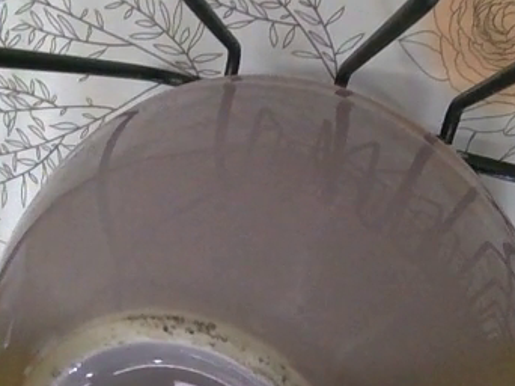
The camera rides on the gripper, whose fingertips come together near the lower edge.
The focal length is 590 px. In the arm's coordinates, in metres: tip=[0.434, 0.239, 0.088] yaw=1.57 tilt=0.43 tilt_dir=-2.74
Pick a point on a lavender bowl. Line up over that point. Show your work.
Lavender bowl: pixel (252, 234)
Going straight down, the gripper lands at: (263, 368)
Gap right in the image ~ 0.001 m
Gap up in the image ~ 0.024 m
Image right, in the arm's axes = (cos(yaw), sin(yaw)) = (cos(1.57), sin(1.57)) = (0.001, 1.000)
Image up, in the arm's axes = (-sin(yaw), cos(yaw)) = (-1.000, 0.001)
Move = gap right * image right + gap up * image up = 0.001 * (0.001, 1.000) + 0.024 * (-1.000, 0.001) = (-0.024, 0.001) m
New position = tip + move = (0.434, 0.239) + (-0.024, 0.001) = (0.410, 0.240) m
Length of the move = sqrt((-0.024)**2 + 0.001**2) = 0.024 m
Lined up already (within 0.02 m)? 0.024 >= 0.02, so no
